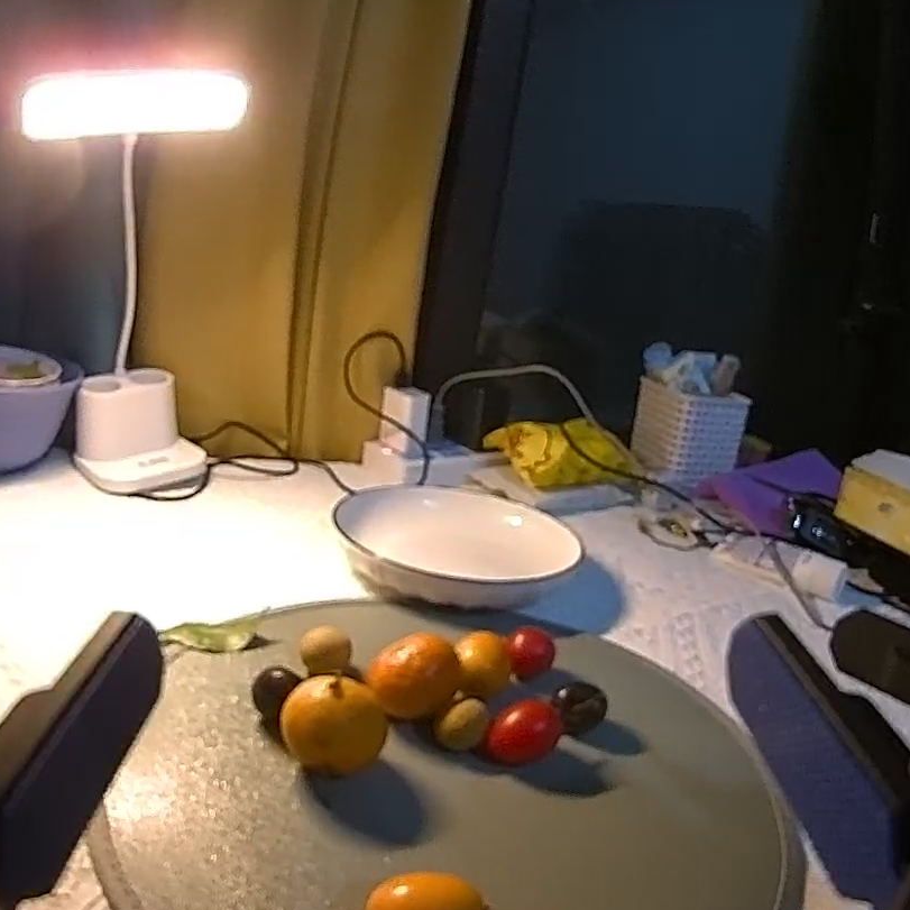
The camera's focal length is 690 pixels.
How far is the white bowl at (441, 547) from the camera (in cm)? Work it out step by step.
Actual size ≈ 17.0 cm
Edge pixels: (340, 538), (581, 558)
Size in the image = sqrt((581 - 340)^2 + (558 - 538)^2) = 242 px
Distance = focal length * actual size / size in the image = 690 * 17.0 / 242 = 48.5 cm
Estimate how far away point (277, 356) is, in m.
0.616
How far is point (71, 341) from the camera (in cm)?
53.5
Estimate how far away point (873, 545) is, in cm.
53.9
